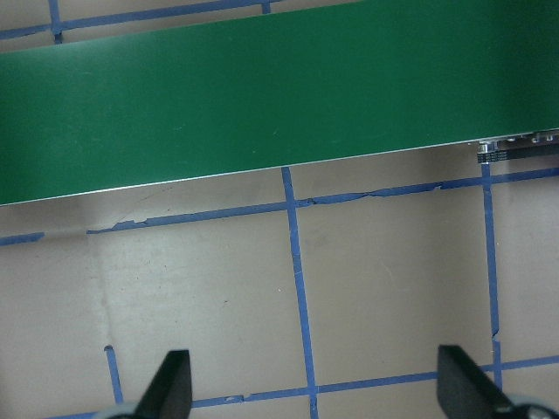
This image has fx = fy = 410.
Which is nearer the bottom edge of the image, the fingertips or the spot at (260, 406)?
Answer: The spot at (260, 406).
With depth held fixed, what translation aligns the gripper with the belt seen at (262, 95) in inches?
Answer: left by 1.2; up by 5.7
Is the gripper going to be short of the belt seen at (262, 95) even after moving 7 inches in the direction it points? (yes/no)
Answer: Yes.
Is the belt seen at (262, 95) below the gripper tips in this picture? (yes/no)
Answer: No.
